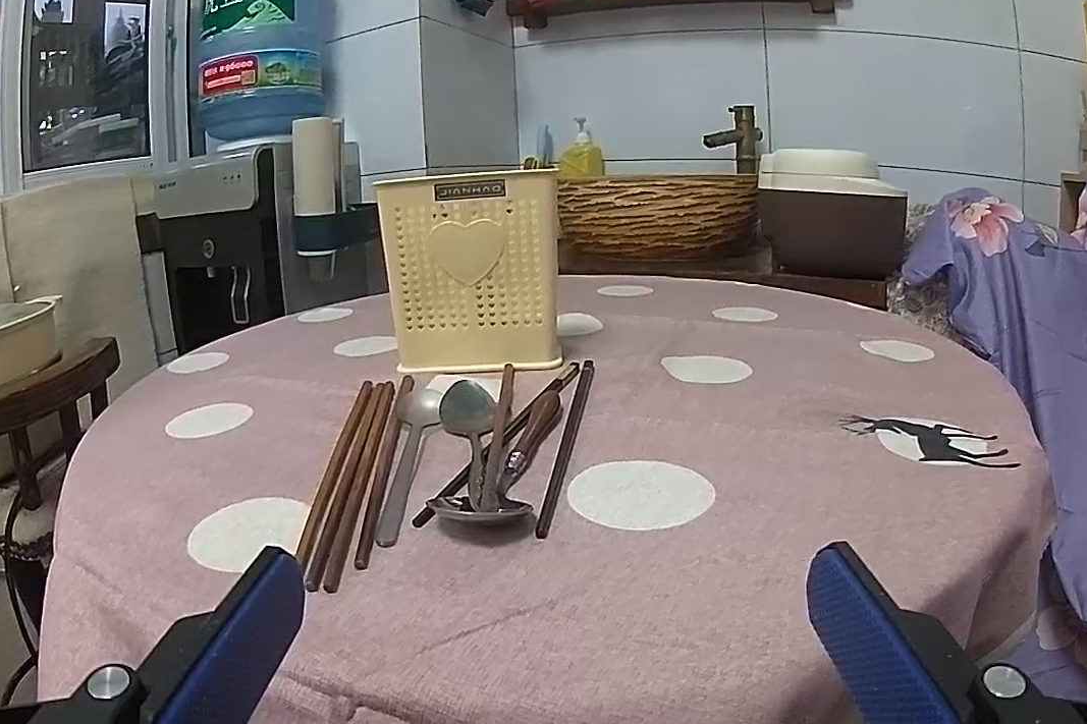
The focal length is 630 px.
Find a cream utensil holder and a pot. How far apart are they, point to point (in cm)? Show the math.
Cream utensil holder: at (470, 244), depth ≈ 45.9 cm
Pot: at (17, 336), depth ≈ 50.9 cm
Offset in the image plane ≈ 53.9 cm
Depth offset = 50.9 - 45.9 = 5.0 cm
Total distance = √(offset in the image plane² + depth offset²) = √(53.9² + 5.0²) = 54.1 cm
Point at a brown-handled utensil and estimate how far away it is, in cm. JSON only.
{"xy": [583, 387], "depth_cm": 43.5}
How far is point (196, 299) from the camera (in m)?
1.08
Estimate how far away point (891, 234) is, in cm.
79.0
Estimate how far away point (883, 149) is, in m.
1.14
